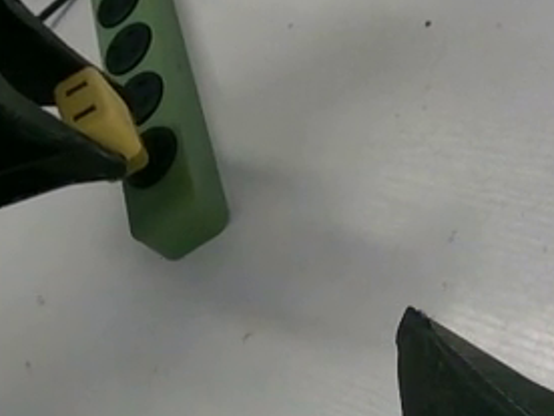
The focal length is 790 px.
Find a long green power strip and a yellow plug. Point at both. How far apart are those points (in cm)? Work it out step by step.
Long green power strip: pixel (175, 199), depth ≈ 40.8 cm
Yellow plug: pixel (89, 105), depth ≈ 38.6 cm
Offset across the image ≈ 6.1 cm
Depth offset = 40.8 - 38.6 = 2.2 cm
Distance = √(offset across the image² + depth offset²) = √(6.1² + 2.2²) = 6.5 cm
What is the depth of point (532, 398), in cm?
9.9
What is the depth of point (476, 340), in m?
0.31
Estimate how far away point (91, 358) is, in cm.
44.5
